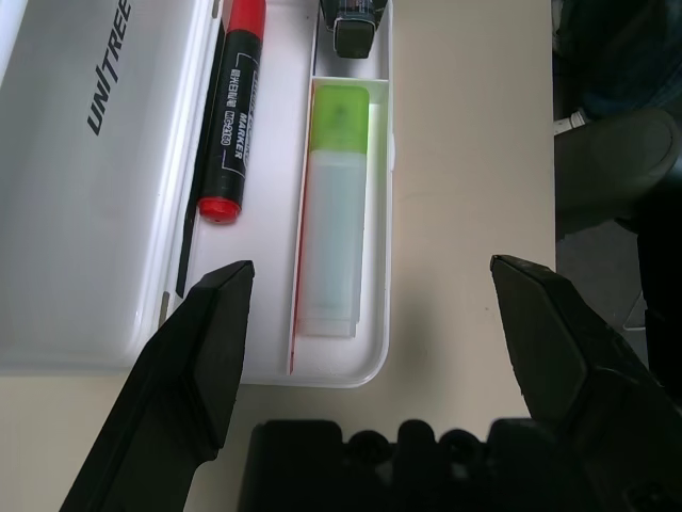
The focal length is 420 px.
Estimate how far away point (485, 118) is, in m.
0.205
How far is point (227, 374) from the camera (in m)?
0.094
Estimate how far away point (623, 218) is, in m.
0.348
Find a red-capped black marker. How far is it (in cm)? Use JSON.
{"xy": [230, 130], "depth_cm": 17.9}
